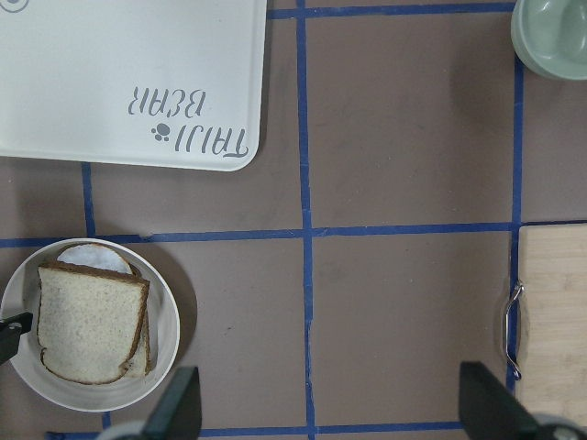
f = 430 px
Estimate the distance between the camera and the spot at pixel (x=374, y=69). Answer in millimetres. Roughly is fine. Format: JSON
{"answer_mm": 465}
Along the viewing direction, how far away is the spot at pixel (x=136, y=220), in millimetres? Roughly is fine. Format: JSON
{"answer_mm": 485}
how far is it the spot at pixel (x=374, y=69) to the spot at pixel (x=136, y=220)
Answer in millimetres. Roughly is fine. Format: JSON
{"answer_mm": 315}
What is the depth value of the spot at pixel (x=51, y=24), in millimetres? Roughly is fine. Format: JSON
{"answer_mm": 457}
What depth would a depth sensor at the camera report for the spot at pixel (x=249, y=107), in millimetres? Roughly is fine. Format: JSON
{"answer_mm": 467}
What distance separates the spot at pixel (x=440, y=46) from the camera, in millimetres? Roughly is fine. Format: JSON
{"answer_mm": 462}
From where this photo was taken, how far away is the spot at pixel (x=267, y=273), in millimetres? Roughly is fine. Format: JSON
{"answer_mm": 491}
What's the distance between the spot at pixel (x=2, y=339) and the spot at pixel (x=51, y=24), in millimetres? Roughly is fine. Format: JSON
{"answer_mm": 329}
